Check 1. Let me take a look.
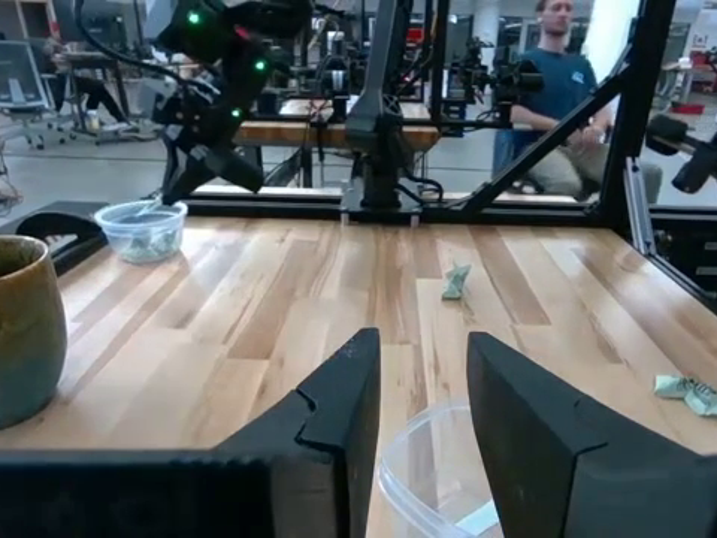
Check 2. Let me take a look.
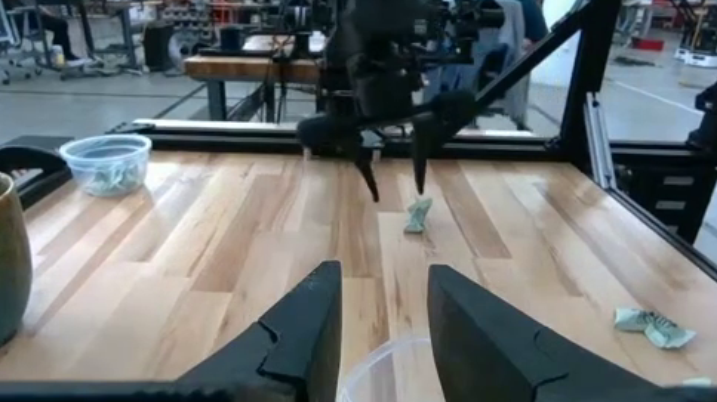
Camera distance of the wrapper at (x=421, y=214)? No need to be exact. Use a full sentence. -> The wrapper at (x=421, y=214) lies at roughly 55 cm from the camera.
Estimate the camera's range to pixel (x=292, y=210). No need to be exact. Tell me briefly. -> Looking through the camera, pixel (x=292, y=210) is about 57 cm away.
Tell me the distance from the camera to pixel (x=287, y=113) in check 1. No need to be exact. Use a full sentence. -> From the lens, pixel (x=287, y=113) in check 1 is about 177 cm away.
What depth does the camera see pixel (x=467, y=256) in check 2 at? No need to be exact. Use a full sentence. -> From where the picture was taken, pixel (x=467, y=256) in check 2 is about 49 cm away.
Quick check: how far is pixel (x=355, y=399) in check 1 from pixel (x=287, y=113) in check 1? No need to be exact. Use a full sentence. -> The segment joining pixel (x=355, y=399) in check 1 and pixel (x=287, y=113) in check 1 has a length of 181 cm.
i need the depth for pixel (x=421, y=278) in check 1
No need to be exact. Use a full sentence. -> Relative to the camera, pixel (x=421, y=278) in check 1 sits at a depth of 57 cm.
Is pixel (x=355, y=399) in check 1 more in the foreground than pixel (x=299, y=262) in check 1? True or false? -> True
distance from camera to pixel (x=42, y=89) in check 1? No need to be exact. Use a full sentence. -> The range from the camera to pixel (x=42, y=89) in check 1 is 429 cm.
